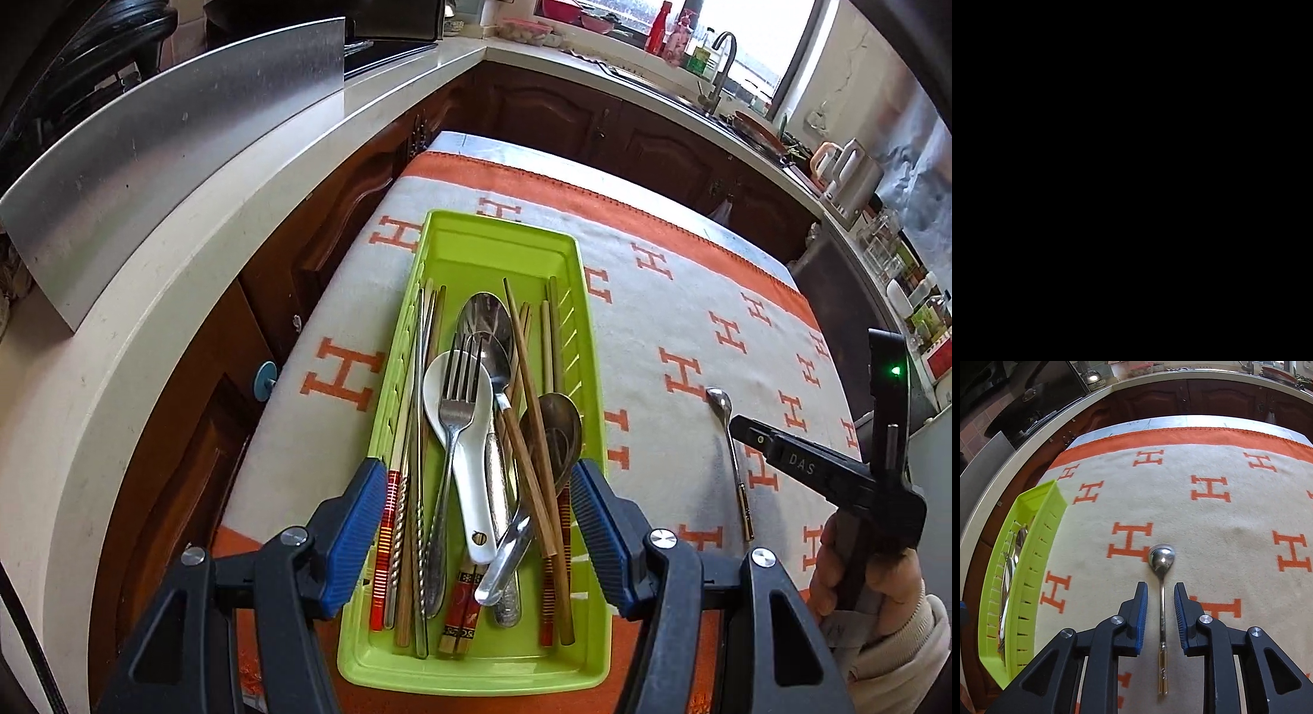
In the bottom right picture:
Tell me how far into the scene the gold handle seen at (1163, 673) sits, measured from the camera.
10.4 centimeters.

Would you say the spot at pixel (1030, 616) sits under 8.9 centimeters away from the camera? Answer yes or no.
No.

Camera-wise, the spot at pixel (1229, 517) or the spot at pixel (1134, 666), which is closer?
The spot at pixel (1134, 666).

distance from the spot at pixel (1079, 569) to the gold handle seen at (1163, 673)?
13.8 centimeters.

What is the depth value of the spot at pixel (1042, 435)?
34.8 centimeters.

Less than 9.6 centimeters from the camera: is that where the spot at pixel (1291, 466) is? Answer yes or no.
No.

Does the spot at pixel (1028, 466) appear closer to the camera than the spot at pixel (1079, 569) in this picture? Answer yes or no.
No.

